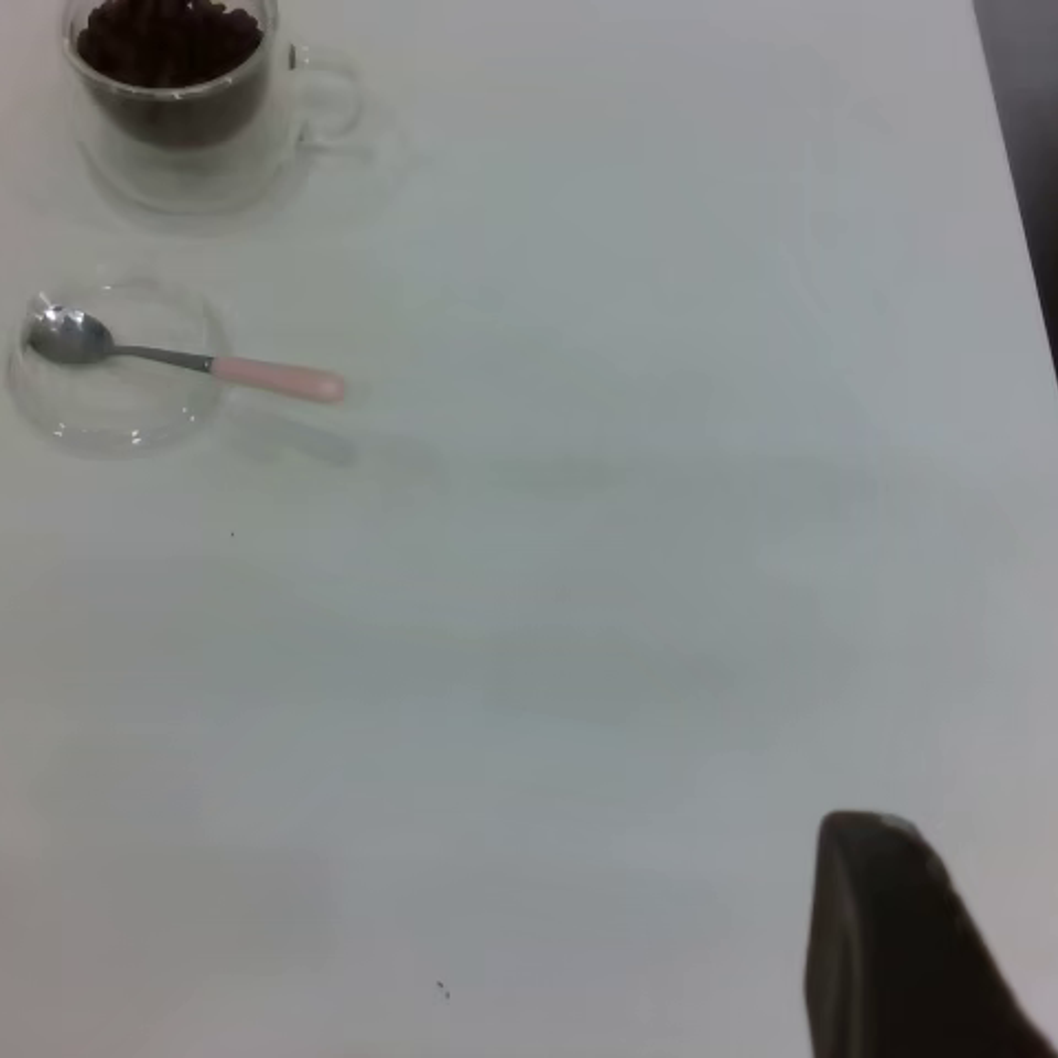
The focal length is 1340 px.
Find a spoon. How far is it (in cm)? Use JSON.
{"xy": [67, 336], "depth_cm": 55.5}
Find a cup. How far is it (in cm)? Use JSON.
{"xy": [203, 148], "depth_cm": 56.8}
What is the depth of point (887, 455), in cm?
55.3
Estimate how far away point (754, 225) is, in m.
0.61
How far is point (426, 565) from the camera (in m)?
0.52
